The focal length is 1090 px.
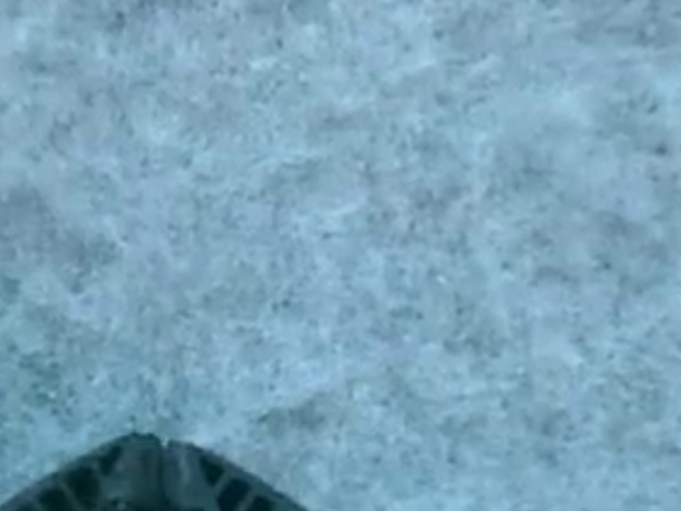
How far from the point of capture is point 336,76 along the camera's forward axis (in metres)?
0.156

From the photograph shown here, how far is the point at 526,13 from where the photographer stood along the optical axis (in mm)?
155

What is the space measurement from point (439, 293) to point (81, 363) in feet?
0.165

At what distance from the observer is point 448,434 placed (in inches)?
5.63

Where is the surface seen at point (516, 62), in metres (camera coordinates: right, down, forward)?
(0.024, -0.026, 0.153)

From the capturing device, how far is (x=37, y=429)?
0.149 m

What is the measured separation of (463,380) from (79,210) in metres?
0.059

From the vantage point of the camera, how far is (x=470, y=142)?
0.152 metres

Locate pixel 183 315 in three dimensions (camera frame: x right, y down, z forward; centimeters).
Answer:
(-2.2, 0.8, 15.0)

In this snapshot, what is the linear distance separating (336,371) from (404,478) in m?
0.016

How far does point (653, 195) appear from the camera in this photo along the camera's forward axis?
147 millimetres

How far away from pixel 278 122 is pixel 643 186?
5.0 cm

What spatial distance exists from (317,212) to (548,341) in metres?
0.035

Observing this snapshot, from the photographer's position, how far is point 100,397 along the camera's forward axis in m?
0.149

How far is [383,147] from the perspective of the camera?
0.501ft

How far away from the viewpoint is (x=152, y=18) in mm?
162

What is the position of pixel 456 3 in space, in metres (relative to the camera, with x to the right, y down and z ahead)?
(0.016, -0.035, 0.156)
